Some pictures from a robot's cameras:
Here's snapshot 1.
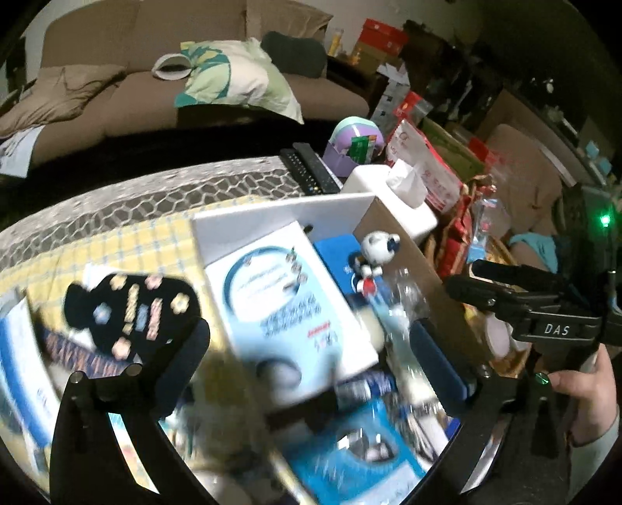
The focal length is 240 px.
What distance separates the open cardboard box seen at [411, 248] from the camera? 30 centimetres
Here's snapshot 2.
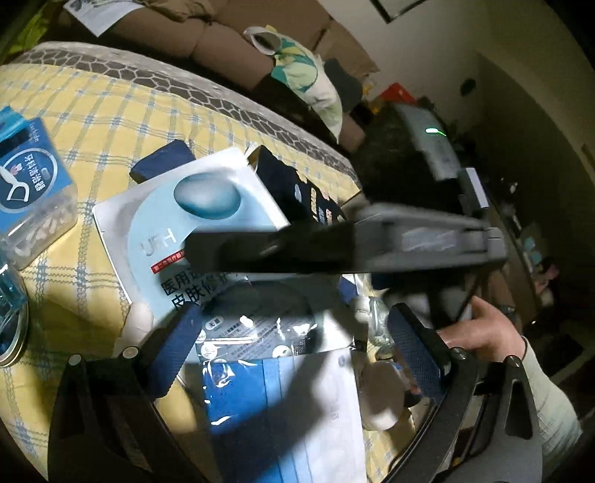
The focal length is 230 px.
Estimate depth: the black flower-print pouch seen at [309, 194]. 28 centimetres
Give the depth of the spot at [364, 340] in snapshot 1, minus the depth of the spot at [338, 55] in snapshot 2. -90 centimetres
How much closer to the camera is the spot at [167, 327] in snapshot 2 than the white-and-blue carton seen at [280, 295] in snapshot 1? 17 centimetres
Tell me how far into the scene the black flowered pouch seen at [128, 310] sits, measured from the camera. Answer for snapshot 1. 22 centimetres
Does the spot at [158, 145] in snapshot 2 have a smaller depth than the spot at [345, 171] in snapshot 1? Yep
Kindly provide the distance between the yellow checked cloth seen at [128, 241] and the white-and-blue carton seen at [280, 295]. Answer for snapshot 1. 24 centimetres
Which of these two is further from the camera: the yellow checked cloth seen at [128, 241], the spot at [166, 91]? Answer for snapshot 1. The spot at [166, 91]
